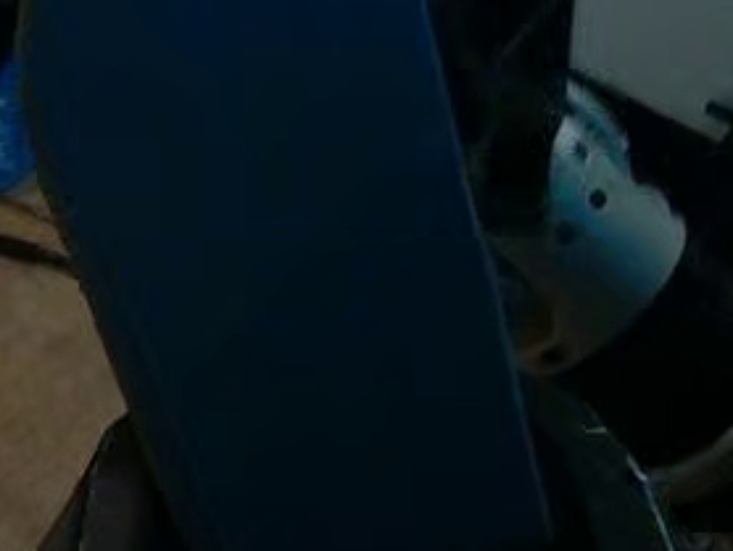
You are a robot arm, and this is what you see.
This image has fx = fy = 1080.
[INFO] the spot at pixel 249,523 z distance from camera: 8 centimeters
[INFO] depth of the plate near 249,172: 7 centimeters
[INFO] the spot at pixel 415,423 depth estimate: 8 centimeters
